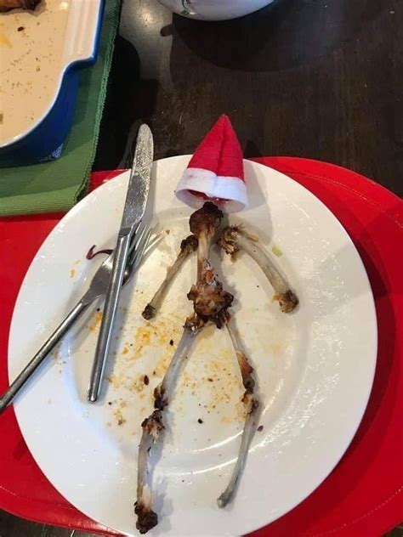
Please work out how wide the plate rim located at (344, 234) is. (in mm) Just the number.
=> 279
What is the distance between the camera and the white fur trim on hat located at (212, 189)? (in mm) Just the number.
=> 599
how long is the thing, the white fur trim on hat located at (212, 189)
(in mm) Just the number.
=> 50
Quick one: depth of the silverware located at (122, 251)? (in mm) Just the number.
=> 630
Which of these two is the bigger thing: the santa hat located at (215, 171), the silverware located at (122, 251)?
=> silverware
